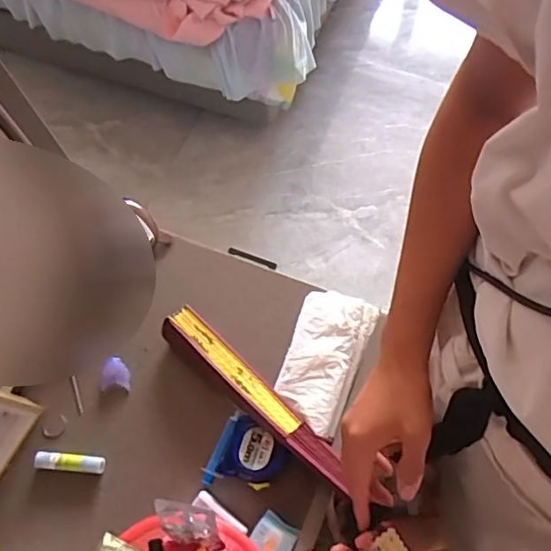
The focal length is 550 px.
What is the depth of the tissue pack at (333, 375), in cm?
60.6
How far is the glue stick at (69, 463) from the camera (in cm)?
59.3
